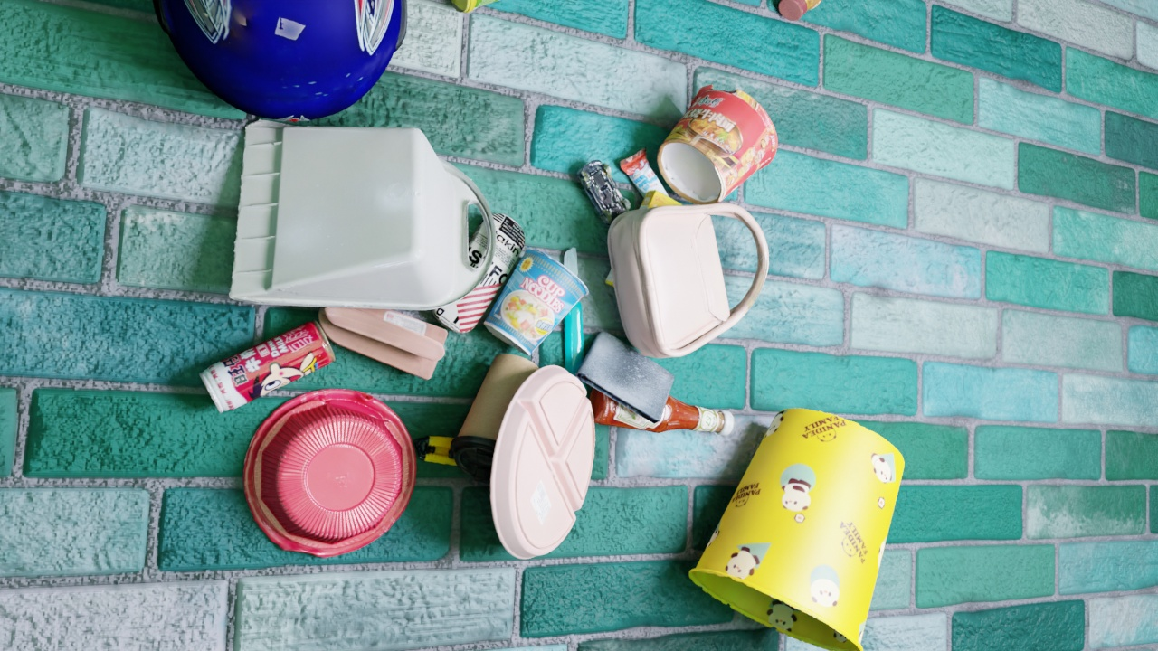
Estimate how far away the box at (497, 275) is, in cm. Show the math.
Opposite edges: (512, 218), (450, 330)
Physical span ≈ 15.7 cm
Span in the image = √((512 - 450)² + (330 - 218)²) = 128 px
Focal length ≈ 830 px
Depth = focal length · physical span / span in the image = 830 · 15.7 / 128 = 101.8 cm
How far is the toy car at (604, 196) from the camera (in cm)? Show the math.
Opposite edges: (587, 162), (618, 215)
Physical span ≈ 8.2 cm
Span in the image = √((618 - 587)² + (215 - 162)²) = 61 px
Depth = focal length · physical span / span in the image = 830 · 8.2 / 61 = 111.6 cm
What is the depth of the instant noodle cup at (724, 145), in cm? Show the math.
Opposite edges: (752, 97), (683, 198)
Physical span ≈ 16.5 cm
Span in the image = √((752 - 683)² + (198 - 97)²) = 122 px
Depth = focal length · physical span / span in the image = 830 · 16.5 / 122 = 112.3 cm
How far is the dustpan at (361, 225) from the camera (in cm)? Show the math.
Opposite edges: (236, 218), (492, 217)
Physical span ≈ 29.3 cm
Span in the image = √((492 - 236)² + (218 - 217)²) = 256 px
Depth = focal length · physical span / span in the image = 830 · 29.3 / 256 = 95.0 cm
